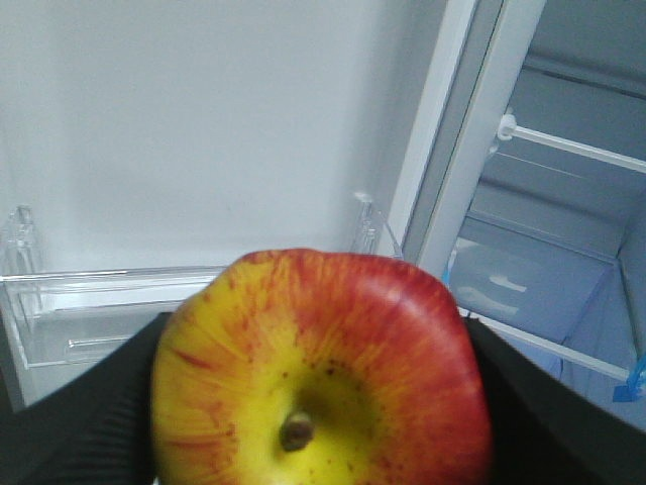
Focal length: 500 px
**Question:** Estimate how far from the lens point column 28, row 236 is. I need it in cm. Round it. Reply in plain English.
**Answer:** 37 cm from the camera.

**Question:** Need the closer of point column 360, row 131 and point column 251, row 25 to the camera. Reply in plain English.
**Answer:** It's point column 251, row 25.

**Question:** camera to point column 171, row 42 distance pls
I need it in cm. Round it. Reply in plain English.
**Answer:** Roughly 34 cm from the viewpoint.

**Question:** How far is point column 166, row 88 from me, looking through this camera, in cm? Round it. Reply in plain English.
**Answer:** Looks like 35 cm.

